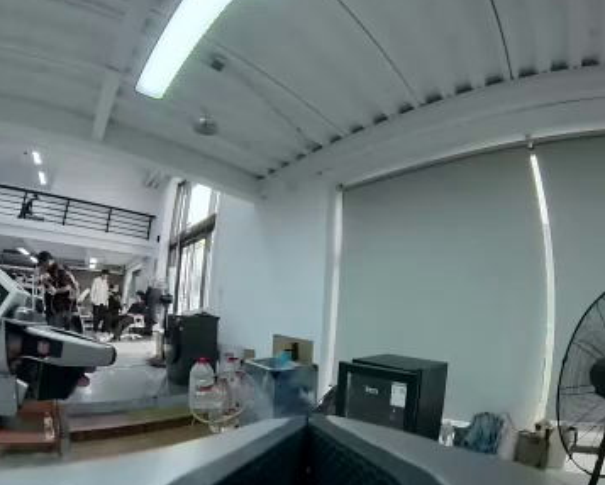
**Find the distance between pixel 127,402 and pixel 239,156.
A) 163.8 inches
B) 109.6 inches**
B) 109.6 inches

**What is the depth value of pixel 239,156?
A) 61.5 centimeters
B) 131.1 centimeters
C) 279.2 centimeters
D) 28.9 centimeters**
C) 279.2 centimeters

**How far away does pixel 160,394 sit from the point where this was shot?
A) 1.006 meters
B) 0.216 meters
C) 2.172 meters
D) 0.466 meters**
C) 2.172 meters

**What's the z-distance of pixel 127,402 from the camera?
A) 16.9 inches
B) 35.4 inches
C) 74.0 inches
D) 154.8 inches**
C) 74.0 inches

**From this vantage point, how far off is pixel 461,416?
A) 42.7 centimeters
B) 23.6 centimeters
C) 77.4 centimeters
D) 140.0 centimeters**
D) 140.0 centimeters

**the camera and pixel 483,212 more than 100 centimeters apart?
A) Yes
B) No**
A) Yes

